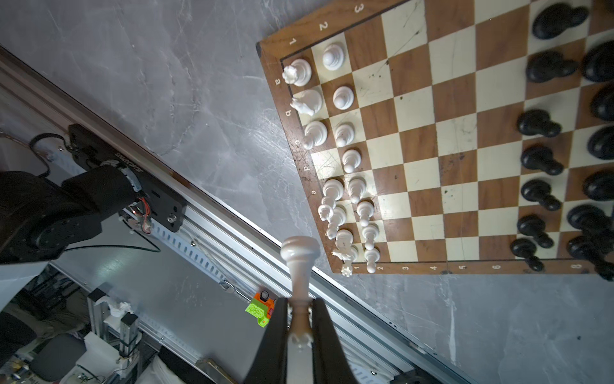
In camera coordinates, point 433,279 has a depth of 0.241 m.
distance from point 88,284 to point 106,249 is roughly 0.246 m
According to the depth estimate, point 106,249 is 0.466 m from the camera.
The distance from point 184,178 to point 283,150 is 0.162 m.
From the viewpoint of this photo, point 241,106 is 0.222 m away.
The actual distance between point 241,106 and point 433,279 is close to 0.273 m.
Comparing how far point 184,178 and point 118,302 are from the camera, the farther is point 118,302.
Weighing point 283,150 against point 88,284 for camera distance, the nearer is point 283,150.
